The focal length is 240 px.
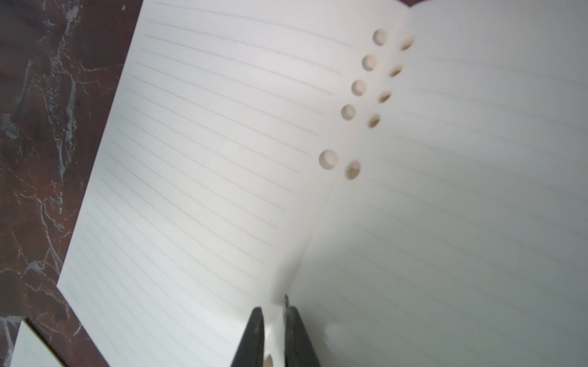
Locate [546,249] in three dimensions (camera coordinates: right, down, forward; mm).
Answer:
(78, 19, 82)

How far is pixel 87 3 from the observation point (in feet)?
0.525

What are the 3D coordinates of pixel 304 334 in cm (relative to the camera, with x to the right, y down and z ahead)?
(0.3, 4.5, 7.8)

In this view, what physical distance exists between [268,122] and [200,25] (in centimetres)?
6.8

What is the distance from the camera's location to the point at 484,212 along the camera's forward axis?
0.086 meters

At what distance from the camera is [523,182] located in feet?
0.271

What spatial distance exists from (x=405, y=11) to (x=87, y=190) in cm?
20.1

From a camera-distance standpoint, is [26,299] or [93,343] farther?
[26,299]

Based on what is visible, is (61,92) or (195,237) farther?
(61,92)

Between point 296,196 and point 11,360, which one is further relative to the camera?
point 11,360

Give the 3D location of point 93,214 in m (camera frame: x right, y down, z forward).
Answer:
(-0.132, 0.019, 0.147)

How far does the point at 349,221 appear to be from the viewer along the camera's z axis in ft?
0.324

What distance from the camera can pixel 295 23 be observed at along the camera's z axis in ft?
0.348

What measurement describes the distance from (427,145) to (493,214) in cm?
2.9

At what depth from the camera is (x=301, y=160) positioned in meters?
0.103

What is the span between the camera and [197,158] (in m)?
0.119

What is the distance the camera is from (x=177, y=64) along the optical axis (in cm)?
12.8

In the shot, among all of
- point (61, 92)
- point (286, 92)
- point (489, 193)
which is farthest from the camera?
point (61, 92)

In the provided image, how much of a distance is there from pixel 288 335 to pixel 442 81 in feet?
0.316

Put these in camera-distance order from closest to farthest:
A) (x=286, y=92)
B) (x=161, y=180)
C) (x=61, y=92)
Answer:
(x=286, y=92) < (x=161, y=180) < (x=61, y=92)

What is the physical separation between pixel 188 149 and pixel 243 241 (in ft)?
0.174

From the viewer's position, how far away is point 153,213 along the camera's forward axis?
0.127 m

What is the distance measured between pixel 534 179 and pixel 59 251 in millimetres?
258
